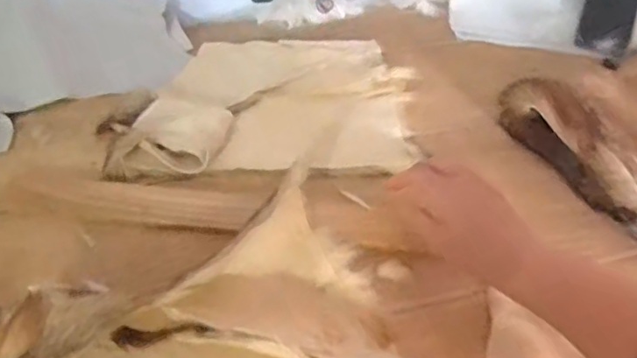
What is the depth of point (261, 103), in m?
0.666
